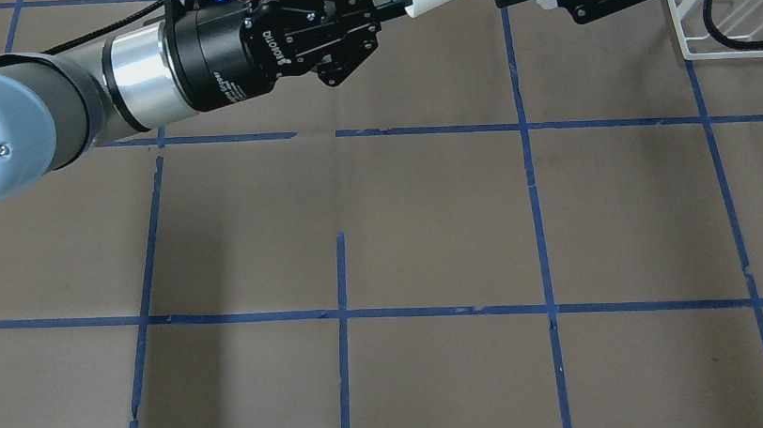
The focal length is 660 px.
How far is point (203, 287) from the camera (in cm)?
80.5
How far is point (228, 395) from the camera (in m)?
0.75
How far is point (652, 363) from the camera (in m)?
0.74
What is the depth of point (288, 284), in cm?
80.2
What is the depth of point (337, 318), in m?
0.78
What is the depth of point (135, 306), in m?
0.80
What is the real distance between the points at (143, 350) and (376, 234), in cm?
31.3
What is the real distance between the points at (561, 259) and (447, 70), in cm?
29.2
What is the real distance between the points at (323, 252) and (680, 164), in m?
0.47
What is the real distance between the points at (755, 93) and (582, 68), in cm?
22.3
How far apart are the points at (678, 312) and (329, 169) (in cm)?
44.9
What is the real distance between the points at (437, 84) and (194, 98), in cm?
49.7
